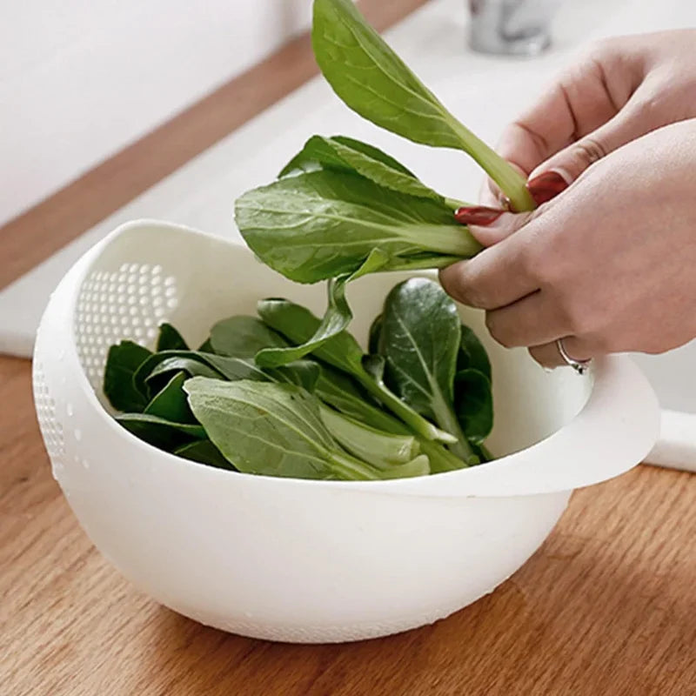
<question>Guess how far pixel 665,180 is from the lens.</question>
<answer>81.5 centimetres from the camera.</answer>
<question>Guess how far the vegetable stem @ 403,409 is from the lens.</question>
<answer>91.1 centimetres from the camera.</answer>
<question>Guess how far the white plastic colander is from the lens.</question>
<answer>80.0 centimetres from the camera.</answer>
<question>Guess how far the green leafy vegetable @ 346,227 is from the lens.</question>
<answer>86.7 centimetres from the camera.</answer>
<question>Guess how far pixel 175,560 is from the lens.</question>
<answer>82.5 centimetres from the camera.</answer>
